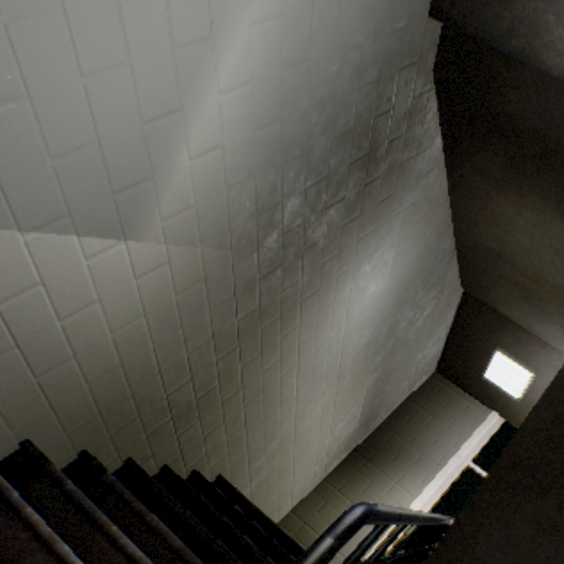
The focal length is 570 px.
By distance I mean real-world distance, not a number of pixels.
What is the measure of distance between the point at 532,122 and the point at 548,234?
1.01m

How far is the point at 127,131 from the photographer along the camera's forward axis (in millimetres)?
2139

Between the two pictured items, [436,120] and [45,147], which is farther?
[436,120]

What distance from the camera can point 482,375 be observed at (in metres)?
6.34

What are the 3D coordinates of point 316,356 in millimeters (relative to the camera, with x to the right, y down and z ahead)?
(269, 553, 4135)

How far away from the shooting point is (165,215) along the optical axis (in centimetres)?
243

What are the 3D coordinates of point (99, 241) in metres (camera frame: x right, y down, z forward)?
(-0.64, -0.12, 2.27)

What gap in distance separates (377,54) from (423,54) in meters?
0.42

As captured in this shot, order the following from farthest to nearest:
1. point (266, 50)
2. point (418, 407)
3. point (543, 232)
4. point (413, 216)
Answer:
point (418, 407)
point (413, 216)
point (543, 232)
point (266, 50)

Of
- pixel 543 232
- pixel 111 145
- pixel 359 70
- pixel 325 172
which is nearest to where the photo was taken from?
pixel 111 145

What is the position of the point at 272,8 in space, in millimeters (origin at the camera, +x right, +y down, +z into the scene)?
(-5, -961, 2326)

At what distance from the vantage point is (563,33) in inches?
101

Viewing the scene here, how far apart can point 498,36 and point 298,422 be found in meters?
2.99

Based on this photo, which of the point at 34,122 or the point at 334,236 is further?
the point at 334,236

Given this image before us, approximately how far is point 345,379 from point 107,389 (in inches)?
98.6

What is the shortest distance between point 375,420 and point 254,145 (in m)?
4.28

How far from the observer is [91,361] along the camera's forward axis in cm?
254

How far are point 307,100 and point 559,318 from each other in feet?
10.4

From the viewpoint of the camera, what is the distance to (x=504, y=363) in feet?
19.5

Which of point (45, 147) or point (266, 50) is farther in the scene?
point (266, 50)

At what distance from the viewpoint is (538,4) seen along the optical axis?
2.61 meters

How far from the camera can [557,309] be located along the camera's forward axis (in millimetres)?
4540

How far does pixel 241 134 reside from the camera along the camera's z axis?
8.28ft
